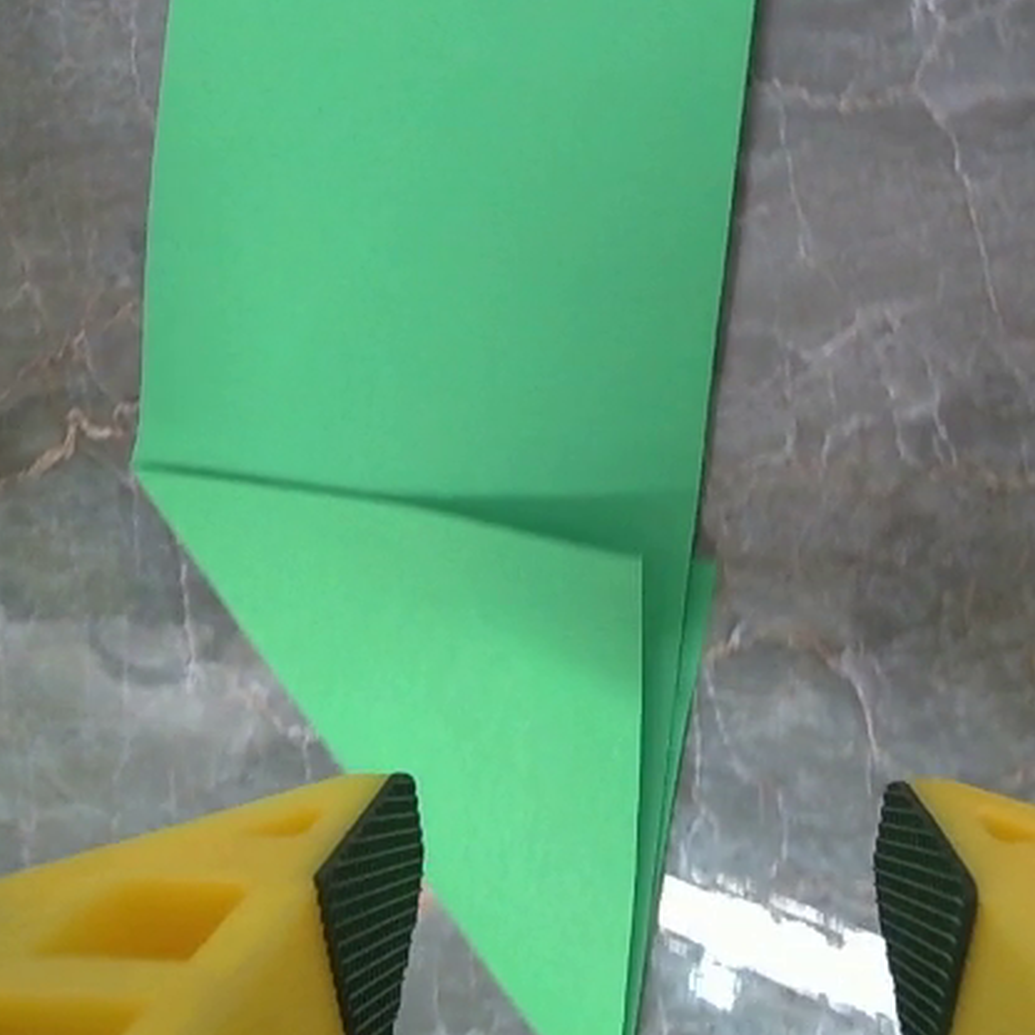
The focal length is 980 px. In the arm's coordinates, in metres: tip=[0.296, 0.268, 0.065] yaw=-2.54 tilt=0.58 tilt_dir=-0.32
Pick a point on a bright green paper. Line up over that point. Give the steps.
Bright green paper: at (446, 135)
Where the gripper would land: (780, 701)
Error right in the image ≈ -0.055 m
Error up in the image ≈ 0.088 m
Image right, in the arm's axes = (cos(yaw), sin(yaw)) = (cos(-2.54), sin(-2.54)) = (-0.824, -0.566)
Image up, in the arm's axes = (-sin(yaw), cos(yaw)) = (0.566, -0.824)
Move = error right × image right + error up × image up = -0.055 × (-0.824, -0.566) + 0.088 × (0.566, -0.824) = (0.095, -0.041) m
Target = tip + move = (0.296, 0.268) + (0.095, -0.041) = (0.391, 0.227) m
Length of the move = √(0.095² + (-0.041)²) = 0.103 m
Lined up to begin with (within 0.02 m)? 0.103 ≥ 0.02, so no
